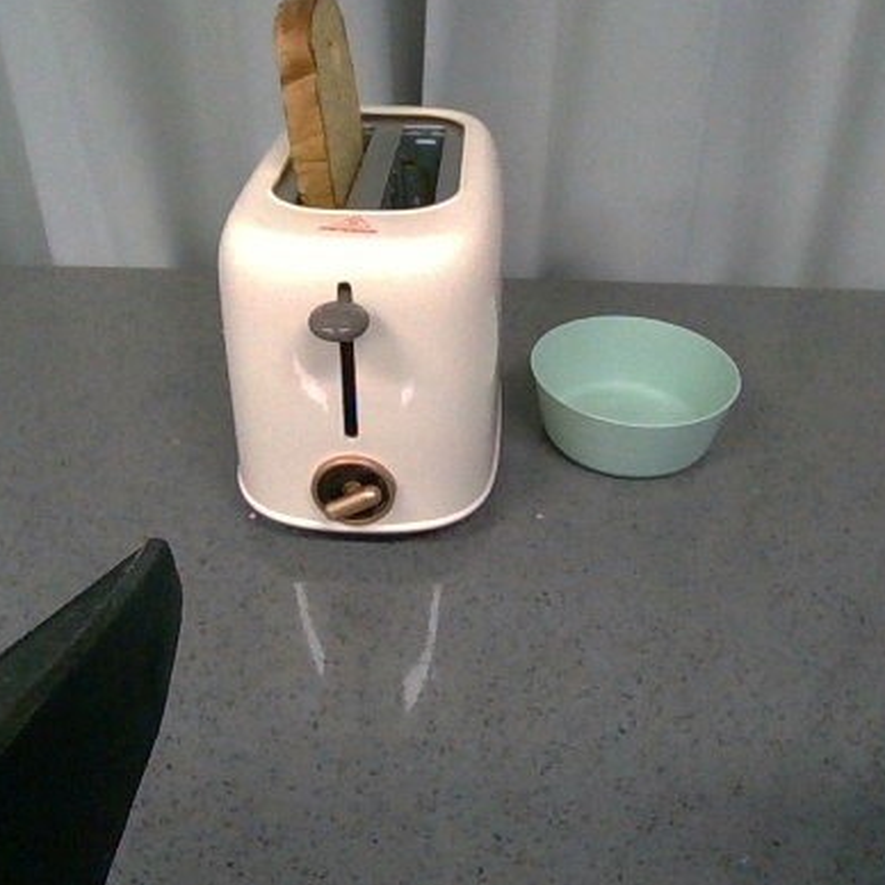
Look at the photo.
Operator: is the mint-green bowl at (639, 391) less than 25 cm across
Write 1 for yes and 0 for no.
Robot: 1
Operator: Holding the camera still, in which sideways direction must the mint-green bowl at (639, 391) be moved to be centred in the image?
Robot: left
